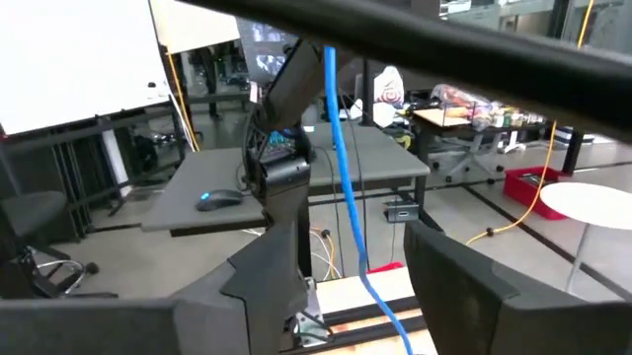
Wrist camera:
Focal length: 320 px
farther from camera: point (236,179) or point (609,182)? Reply in plain English. -> From the camera's viewpoint, the farther of point (236,179) and point (609,182) is point (609,182).
From where this photo was taken, how far away is point (360,146), in meters? Reply in plain English. -> From the viewpoint of this photo, point (360,146) is 1.08 m away.
I'm wondering how far point (164,174) is from point (379,224). [meters] Reply in plain English. -> A string stretched from point (379,224) to point (164,174) would measure 2.20 m.
Is point (164,174) set back farther from the camera than point (485,112)? -> yes
Which is closer: point (379,224), point (412,323)? Reply in plain English. -> Between point (379,224) and point (412,323), the one more in the foreground is point (412,323).
